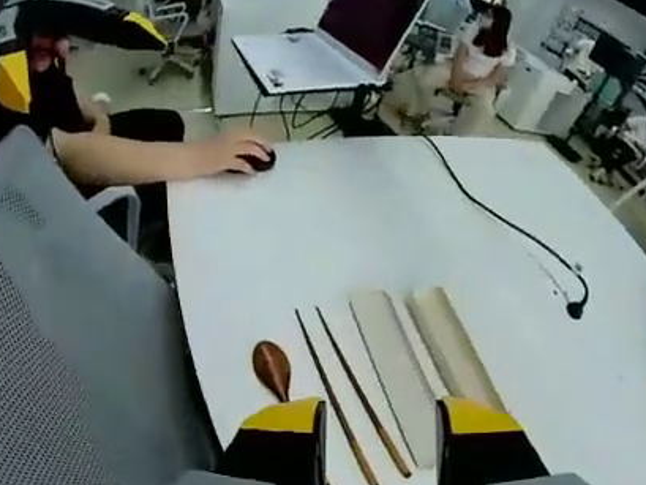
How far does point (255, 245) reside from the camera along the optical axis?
46.6 centimetres

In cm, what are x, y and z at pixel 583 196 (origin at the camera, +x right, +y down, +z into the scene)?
(81.2, -15.5, 81.0)

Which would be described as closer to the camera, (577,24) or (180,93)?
(180,93)

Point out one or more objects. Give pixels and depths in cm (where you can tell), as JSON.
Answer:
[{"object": "black cable", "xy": [507, 223]}, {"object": "grey mesh chair", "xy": [26, 373]}, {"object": "open laptop", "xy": [357, 26], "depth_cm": 68.7}]

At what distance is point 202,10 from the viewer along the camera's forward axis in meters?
2.750

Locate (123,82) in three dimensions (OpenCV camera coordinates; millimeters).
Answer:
(-1858, -1425, 2379)

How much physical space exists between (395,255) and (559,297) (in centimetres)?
33.4

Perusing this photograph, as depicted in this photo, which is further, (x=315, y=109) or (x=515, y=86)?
(x=515, y=86)

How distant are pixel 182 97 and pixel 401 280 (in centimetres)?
251.9

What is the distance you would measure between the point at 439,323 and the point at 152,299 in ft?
1.224

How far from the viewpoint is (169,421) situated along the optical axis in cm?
30.2

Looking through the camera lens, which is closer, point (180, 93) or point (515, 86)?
point (180, 93)

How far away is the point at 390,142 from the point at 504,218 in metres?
0.305

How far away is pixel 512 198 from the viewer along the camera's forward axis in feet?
2.240

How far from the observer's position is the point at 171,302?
0.406m

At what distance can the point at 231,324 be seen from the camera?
1.250ft

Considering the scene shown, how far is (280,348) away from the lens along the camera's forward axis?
36.3 centimetres

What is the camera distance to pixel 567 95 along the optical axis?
3.153 metres
